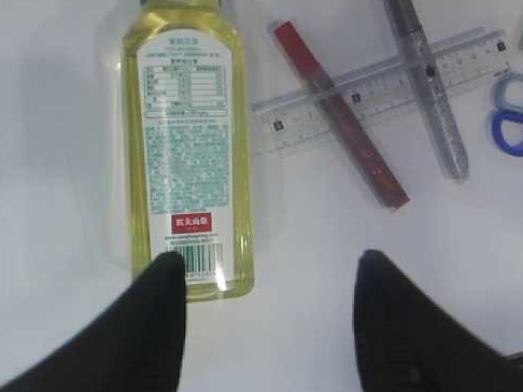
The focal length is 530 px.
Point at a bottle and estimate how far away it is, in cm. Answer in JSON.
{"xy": [181, 134], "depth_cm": 24.4}
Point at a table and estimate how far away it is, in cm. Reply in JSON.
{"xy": [14, 122], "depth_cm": 29.1}
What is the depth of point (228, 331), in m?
0.308
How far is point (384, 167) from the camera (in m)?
0.316
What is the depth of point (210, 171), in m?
0.247
